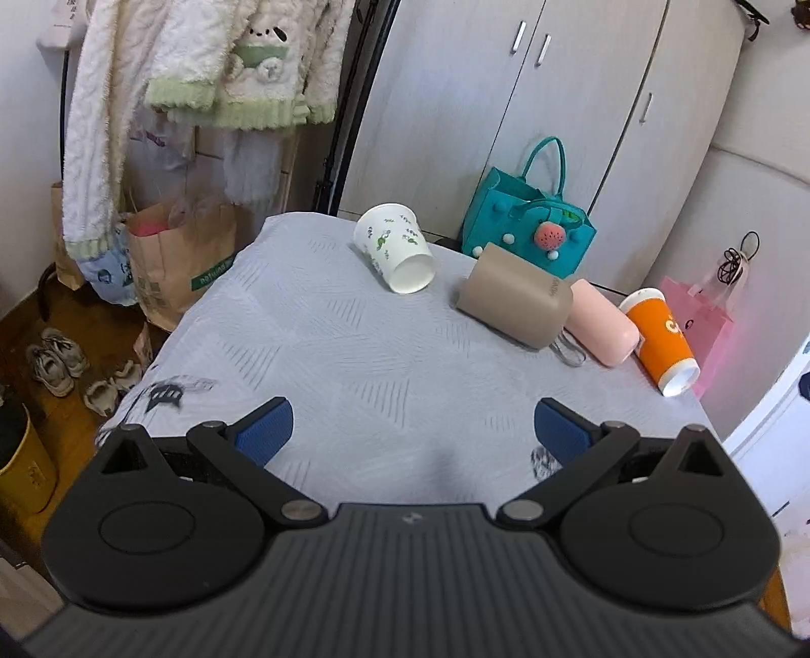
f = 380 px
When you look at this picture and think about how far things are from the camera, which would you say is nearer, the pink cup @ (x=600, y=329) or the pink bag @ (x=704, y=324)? the pink cup
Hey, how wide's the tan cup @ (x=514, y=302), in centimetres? ~7.2 cm
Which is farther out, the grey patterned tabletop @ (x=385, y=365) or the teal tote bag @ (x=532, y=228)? the teal tote bag
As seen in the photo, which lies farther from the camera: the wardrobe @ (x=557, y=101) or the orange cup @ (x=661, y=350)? the wardrobe
